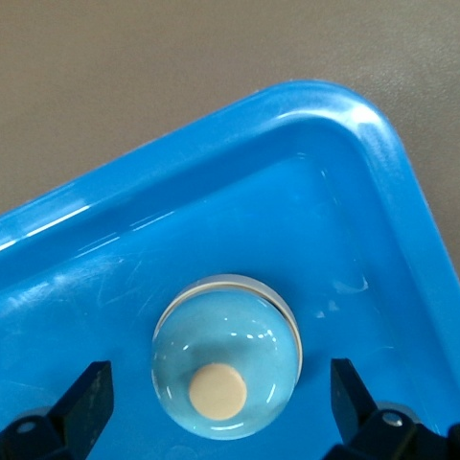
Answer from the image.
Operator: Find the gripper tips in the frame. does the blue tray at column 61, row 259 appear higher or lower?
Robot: higher
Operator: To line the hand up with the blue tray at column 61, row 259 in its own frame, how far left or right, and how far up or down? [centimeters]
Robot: 7.1 cm left, then 4.7 cm up
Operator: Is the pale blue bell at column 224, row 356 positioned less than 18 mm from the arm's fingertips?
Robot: no
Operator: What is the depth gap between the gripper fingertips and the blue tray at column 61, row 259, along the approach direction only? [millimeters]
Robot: 8 mm
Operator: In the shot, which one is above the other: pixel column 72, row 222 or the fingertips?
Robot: pixel column 72, row 222
